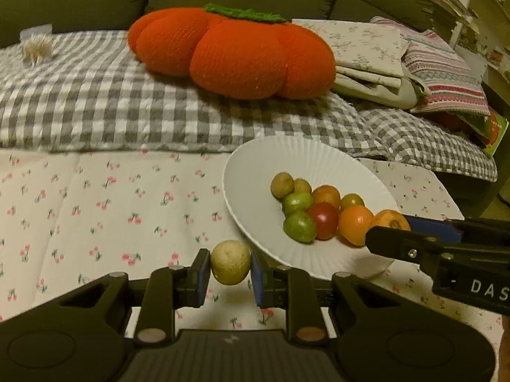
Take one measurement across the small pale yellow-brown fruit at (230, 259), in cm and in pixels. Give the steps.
Physical size ≈ 2.6 cm
Edge pixels: (230, 239), (230, 285)
Size in the image = 285 − 239 = 46 px
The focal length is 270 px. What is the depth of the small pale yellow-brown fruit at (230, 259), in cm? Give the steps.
Depth = focal length × physical size ÷ size in the image = 270 × 2.6 ÷ 46 = 15.3 cm
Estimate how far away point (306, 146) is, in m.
0.36
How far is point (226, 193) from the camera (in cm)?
25.7
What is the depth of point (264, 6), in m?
0.69
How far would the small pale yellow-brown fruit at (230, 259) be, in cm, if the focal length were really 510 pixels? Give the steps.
Depth = focal length × physical size ÷ size in the image = 510 × 2.6 ÷ 46 = 28.8 cm
